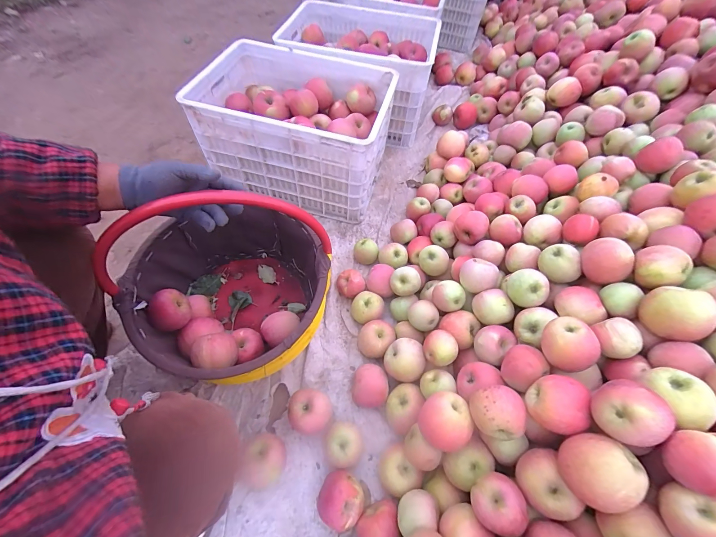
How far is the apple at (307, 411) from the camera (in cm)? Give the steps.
Edges: (309, 388), (309, 434)
Real size ≈ 9.2 cm
Apparent size = 434 - 388 = 46 px
Focal length ≈ 310 px
Depth = focal length · real size / apparent size = 310 · 9.2 / 46 = 62.0 cm
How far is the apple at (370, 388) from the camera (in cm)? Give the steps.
Edges: (370, 363), (370, 408)
Real size ≈ 9.3 cm
Apparent size = 408 - 363 = 45 px
Depth = focal length · real size / apparent size = 310 · 9.3 / 45 = 64.1 cm
